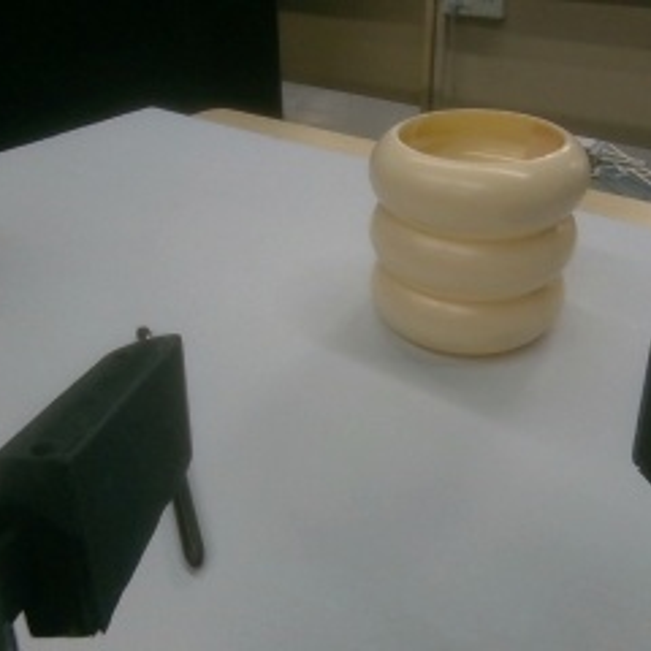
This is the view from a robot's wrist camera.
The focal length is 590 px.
How wide do my fingers need to spread to hold the holder near (481,237)? (Unit: millimeters) Number only.
97
For this image, determine the depth of the brush near (188,524). (Unit: millimeters) Number only.
220
What's the as-the-crow-flies distance from the holder near (481,237) to the brush near (188,524)? (Unit: millimeters) Number only.
168
How far is the holder near (481,237) from me, looking through this camera? (Unit: millimeters) Number only.
259
